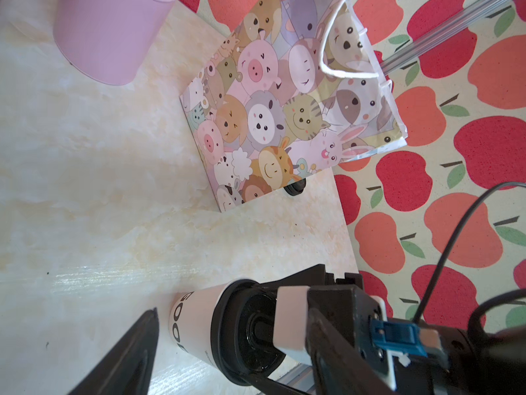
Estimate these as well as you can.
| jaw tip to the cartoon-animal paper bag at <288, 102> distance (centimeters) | 24 |
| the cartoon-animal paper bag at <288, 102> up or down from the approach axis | up |
